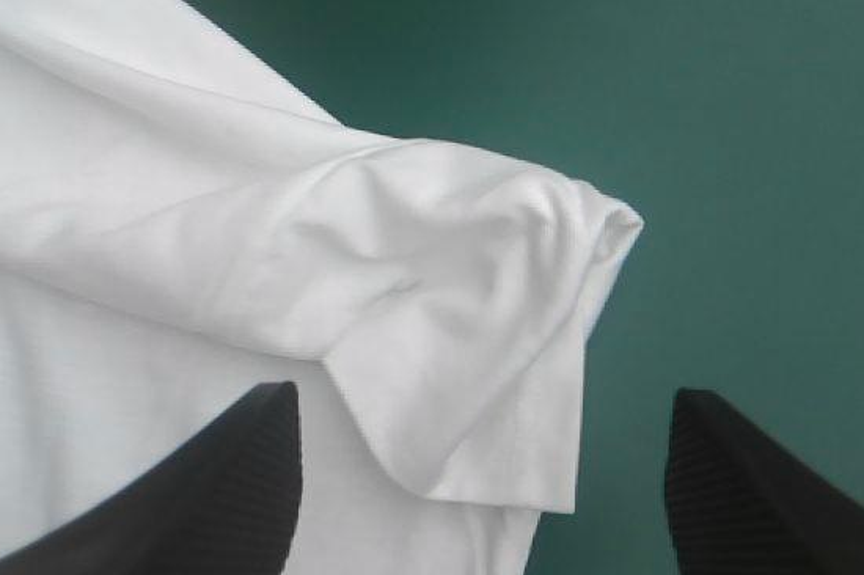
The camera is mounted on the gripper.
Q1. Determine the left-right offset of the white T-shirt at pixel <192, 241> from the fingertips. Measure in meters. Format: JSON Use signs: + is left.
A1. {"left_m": 0.102}

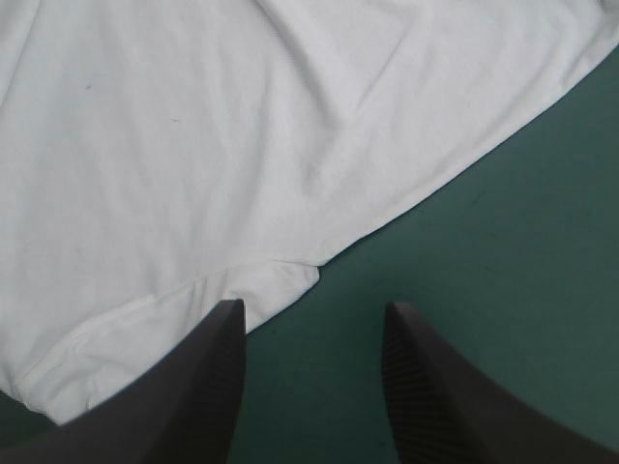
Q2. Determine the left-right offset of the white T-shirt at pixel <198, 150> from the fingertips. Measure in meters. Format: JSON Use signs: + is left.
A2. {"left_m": 0.081}

